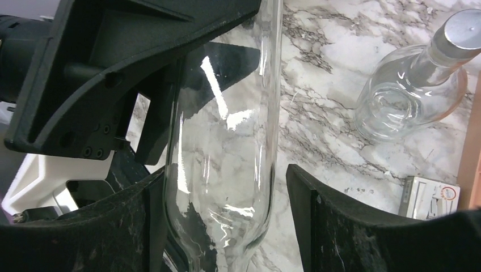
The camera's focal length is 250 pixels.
Q: Measured from the gripper fingertips, where does the bottle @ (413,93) sit? Use centimetres and the camera axes x forward, y left, z up, and give x, y, z.
A: (9.9, -18.0, 6.4)
